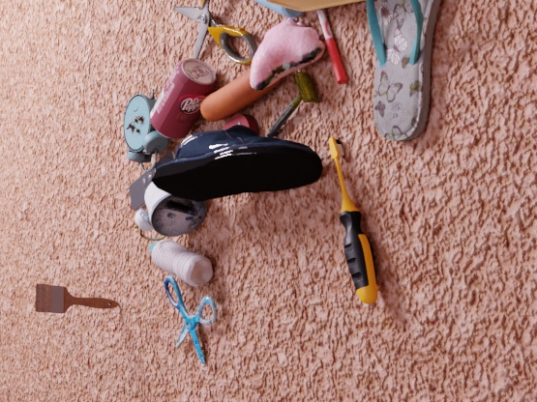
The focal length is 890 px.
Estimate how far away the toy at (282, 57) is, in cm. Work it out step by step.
Edges: (250, 83), (324, 44)
True size across the view ≈ 10.2 cm
Apparent size = √((324 - 250)² + (83 - 44)²) = 84 px
Depth = focal length · true size / apparent size = 890 · 10.2 / 84 = 108.1 cm
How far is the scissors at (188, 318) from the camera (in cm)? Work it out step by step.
Edges: (167, 276), (203, 364)
True size across the view ≈ 13.4 cm
Apparent size = √((203 - 167)² + (364 - 276)²) = 95 px
Depth = focal length · true size / apparent size = 890 · 13.4 / 95 = 125.5 cm
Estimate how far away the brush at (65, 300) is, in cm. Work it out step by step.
Edges: (35, 298), (118, 303)
True size across the view ≈ 13.4 cm
Apparent size = √((118 - 35)² + (303 - 298)²) = 83 px
Depth = focal length · true size / apparent size = 890 · 13.4 / 83 = 143.7 cm
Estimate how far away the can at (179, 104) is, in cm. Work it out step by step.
Edges: (203, 61), (162, 134)
True size across the view ≈ 11.9 cm
Apparent size = √((203 - 162)² + (134 - 61)²) = 84 px
Depth = focal length · true size / apparent size = 890 · 11.9 / 84 = 126.1 cm
